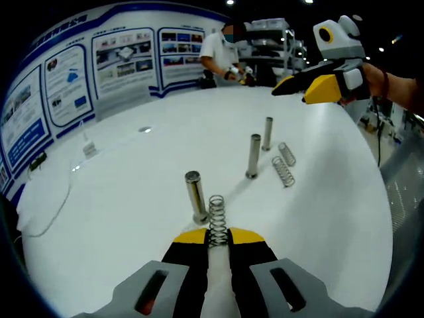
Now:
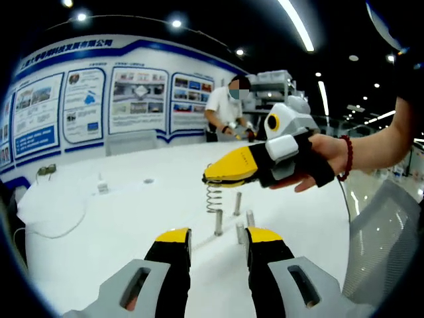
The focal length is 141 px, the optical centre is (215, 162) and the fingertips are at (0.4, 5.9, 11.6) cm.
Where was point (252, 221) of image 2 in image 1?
[288, 156]
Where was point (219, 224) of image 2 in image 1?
[254, 159]
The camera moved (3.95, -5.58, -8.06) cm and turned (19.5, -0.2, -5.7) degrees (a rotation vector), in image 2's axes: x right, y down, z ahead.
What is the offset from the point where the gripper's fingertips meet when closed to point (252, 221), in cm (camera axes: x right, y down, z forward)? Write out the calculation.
In image 1: (288, 156)
Lens distortion: too large to triangulate
Estimated depth ≈ 27.6 cm
Right of the camera ≈ 7.9 cm
Down from the camera ≈ 12.7 cm
Offset = (right, down, depth) - fingertips = (7.9, 12.7, 27.6) - (0.4, 5.9, 11.6) = (7.5, 6.8, 16.0) cm
Between the fingers? no
